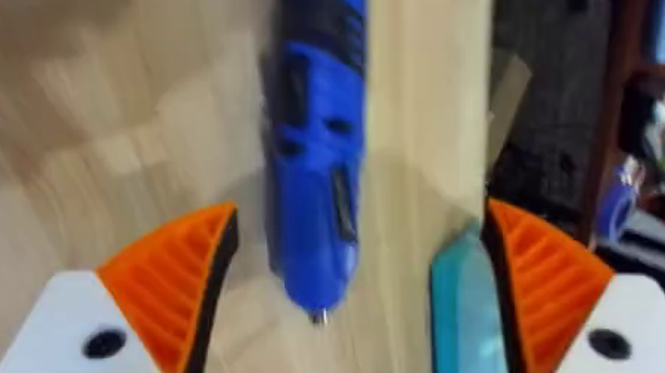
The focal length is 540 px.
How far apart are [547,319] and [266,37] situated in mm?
116

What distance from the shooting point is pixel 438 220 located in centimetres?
29.1

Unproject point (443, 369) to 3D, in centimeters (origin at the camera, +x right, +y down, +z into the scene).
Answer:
(7.6, 12.6, 36.5)

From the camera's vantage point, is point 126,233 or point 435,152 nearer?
point 126,233

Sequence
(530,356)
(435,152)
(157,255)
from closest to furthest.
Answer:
(530,356), (157,255), (435,152)

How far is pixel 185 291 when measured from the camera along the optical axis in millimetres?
140

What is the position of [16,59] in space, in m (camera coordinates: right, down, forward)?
(-0.075, -0.030, 0.130)

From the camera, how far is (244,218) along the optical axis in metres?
0.200

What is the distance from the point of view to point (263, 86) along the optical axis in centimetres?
17.8

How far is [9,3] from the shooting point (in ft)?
0.408

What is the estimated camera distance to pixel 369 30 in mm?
197

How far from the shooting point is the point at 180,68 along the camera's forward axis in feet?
0.516

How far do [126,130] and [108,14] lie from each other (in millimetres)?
33

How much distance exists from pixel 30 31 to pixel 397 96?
0.136 meters

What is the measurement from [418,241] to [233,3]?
0.170 m

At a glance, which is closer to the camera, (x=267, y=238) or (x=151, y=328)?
(x=151, y=328)

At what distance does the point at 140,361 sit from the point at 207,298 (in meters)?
0.034

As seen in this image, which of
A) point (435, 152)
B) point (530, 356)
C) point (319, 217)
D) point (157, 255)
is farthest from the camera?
point (435, 152)

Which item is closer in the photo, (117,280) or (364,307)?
(117,280)

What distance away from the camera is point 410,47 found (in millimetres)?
214

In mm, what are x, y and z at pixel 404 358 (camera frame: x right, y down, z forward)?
(47, 112, 346)

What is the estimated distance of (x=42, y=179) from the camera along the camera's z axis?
147 mm

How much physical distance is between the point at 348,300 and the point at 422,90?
11.0 cm
